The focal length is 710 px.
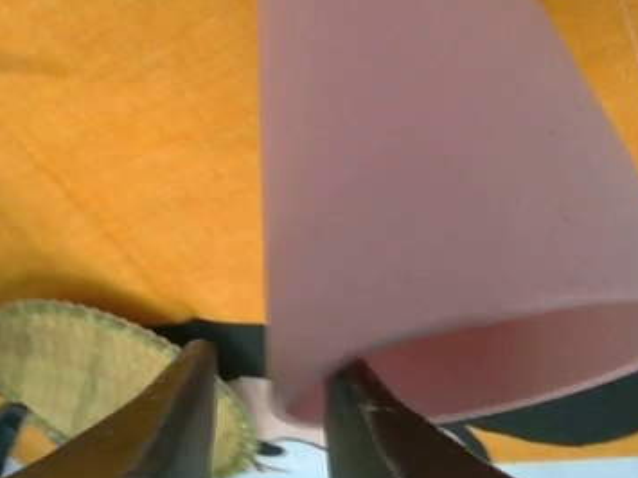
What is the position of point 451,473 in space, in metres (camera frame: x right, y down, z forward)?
(0.015, 0.026, 0.078)

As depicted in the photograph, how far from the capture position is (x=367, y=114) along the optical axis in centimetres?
13.5

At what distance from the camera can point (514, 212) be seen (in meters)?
0.117

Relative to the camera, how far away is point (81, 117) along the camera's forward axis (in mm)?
285

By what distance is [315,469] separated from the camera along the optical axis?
0.448 metres

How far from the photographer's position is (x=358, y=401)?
104mm

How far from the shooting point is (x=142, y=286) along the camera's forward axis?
0.357 metres

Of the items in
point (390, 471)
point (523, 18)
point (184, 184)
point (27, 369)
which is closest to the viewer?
point (390, 471)

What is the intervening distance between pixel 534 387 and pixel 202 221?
0.598ft

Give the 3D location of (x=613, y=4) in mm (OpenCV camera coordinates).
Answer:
(84, -67, 204)

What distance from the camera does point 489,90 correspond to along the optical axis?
0.132 m

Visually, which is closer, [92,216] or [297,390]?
[297,390]

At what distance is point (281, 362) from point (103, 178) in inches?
8.03

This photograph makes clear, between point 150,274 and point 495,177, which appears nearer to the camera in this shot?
point 495,177

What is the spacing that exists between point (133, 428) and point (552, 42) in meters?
0.115

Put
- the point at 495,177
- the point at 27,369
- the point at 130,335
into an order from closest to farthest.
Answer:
the point at 495,177, the point at 130,335, the point at 27,369

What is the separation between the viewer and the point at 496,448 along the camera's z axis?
0.377 m

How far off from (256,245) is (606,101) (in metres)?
0.154

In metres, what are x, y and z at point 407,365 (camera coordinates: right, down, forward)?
(0.021, 0.031, 0.172)

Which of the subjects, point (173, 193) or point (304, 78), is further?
point (173, 193)

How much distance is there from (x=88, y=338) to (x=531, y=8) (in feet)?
1.028

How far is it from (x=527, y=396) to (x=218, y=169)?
162 mm

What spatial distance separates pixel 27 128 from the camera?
0.978ft
